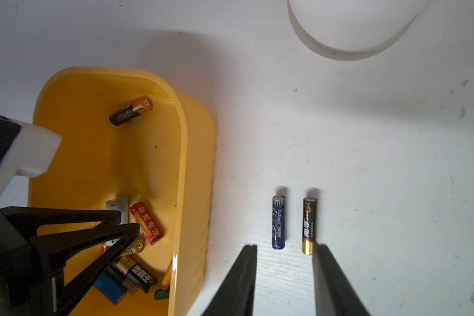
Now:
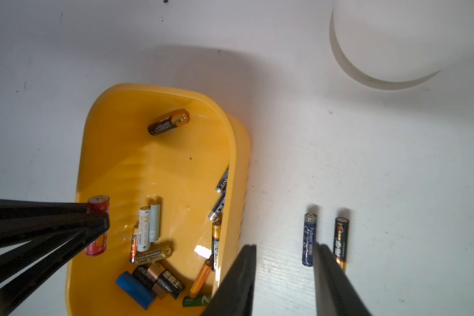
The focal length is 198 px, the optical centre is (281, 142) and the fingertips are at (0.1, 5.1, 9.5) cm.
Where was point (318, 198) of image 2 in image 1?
[287, 179]
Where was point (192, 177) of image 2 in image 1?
[158, 167]
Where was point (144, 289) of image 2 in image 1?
[114, 283]
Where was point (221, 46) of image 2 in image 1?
[182, 29]
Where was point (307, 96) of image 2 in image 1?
[270, 75]
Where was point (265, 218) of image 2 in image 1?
[235, 203]
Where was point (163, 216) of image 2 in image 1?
[131, 209]
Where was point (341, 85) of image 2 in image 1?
[304, 61]
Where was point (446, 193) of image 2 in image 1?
[414, 166]
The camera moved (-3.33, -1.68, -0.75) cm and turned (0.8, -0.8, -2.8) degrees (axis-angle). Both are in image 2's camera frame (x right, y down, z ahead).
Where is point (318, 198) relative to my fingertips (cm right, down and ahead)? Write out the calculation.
Match in image 1: (287, 179)
Lens distortion: small
With the camera's turn undone = (287, 179) rotated by (-0.8, 0.8, 2.8) degrees = (288, 182)
Parallax in x = 288 - 318 = -30 px
Pixels from centre = 288 - 281 = 7 px
Depth = (focal length · move right - pixels from centre · move ahead) / parallax = (198 · (-3.33) - 7 · (-0.75)) / (-30) = (-659.34 - (-5.25)) / (-30) = -654.09 / (-30) = 21.8 cm
Right of the camera ≈ 4.1 cm
Down from the camera ≈ 5.8 cm
From the fingertips = (right, down, depth) - fingertips = (4.1, 5.8, 21.8) - (0.1, 5.1, 9.5) = (4.0, 0.7, 12.3) cm
Would closing now pinch that exact spot? no
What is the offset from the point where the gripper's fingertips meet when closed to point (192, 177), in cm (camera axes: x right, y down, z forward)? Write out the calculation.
Match in image 1: (158, 167)
Lens distortion: small
With the camera's turn undone = (158, 167) rotated by (-0.8, 0.8, 2.8) degrees = (160, 164)
Parallax in x = 160 - 192 = -32 px
Pixels from centre = 160 - 281 = -121 px
Depth = (focal length · move right - pixels from centre · move ahead) / parallax = (198 · (-3.33) - (-121) · (-0.75)) / (-32) = (-659.34 - 90.75) / (-32) = -750.09 / (-32) = 23.4 cm
Right of the camera ≈ -10.5 cm
Down from the camera ≈ 3.9 cm
From the fingertips = (right, down, depth) - fingertips = (-10.5, 3.9, 23.4) - (0.1, 5.1, 9.5) = (-10.6, -1.2, 13.9) cm
Would closing now pinch that exact spot? no
